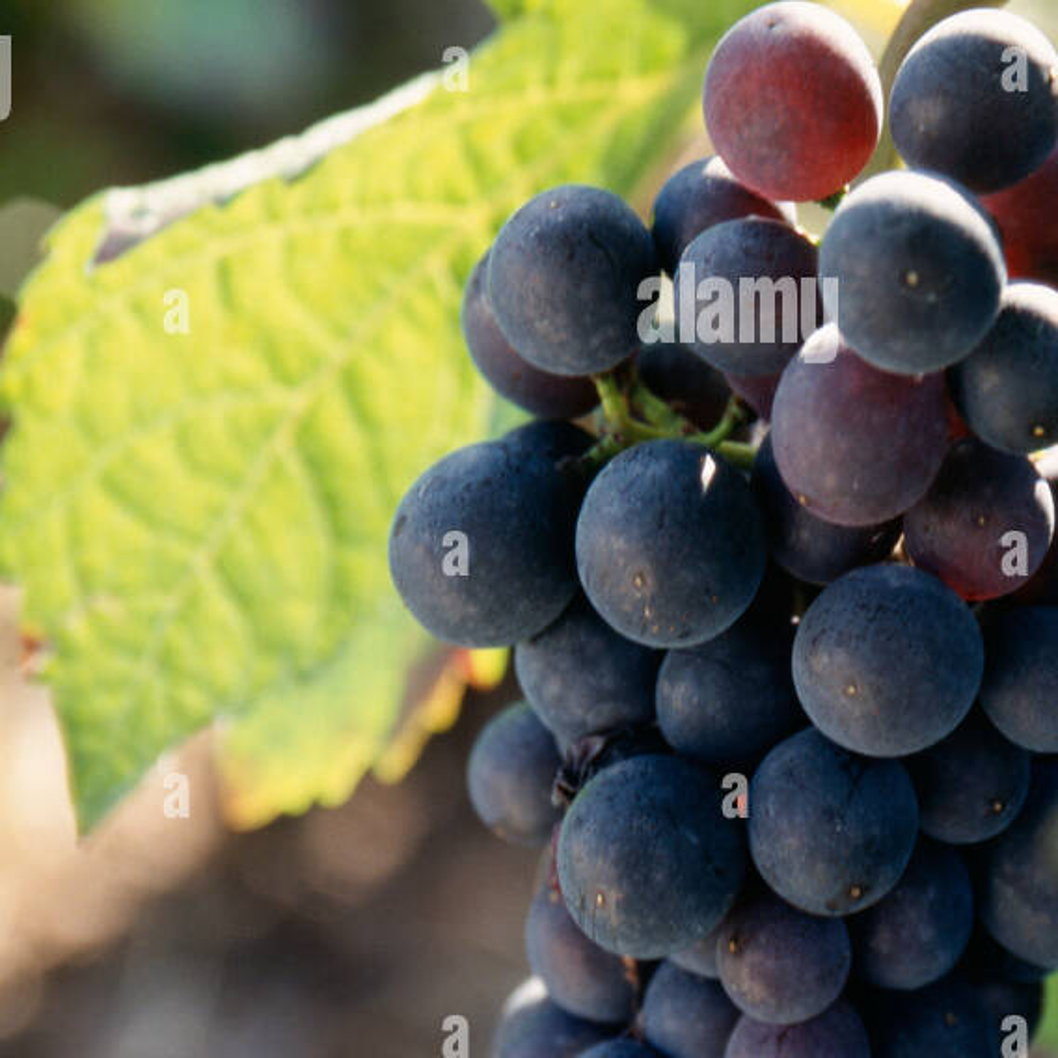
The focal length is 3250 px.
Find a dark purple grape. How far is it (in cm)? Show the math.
Position in the image: (911, 272)
Opposite edges: (896, 176), (924, 373)
Apparent span = √((924 - 896)² + (373 - 176)²) = 199 px
Actual span ≈ 1.4 cm
Distance = focal length × actual span / apparent span = 3250 × 1.4 / 199 = 22.9 cm
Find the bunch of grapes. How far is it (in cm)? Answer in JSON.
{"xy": [805, 677], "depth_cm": 25.0}
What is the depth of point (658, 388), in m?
0.271
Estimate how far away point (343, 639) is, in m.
0.328
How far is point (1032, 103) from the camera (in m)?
0.245
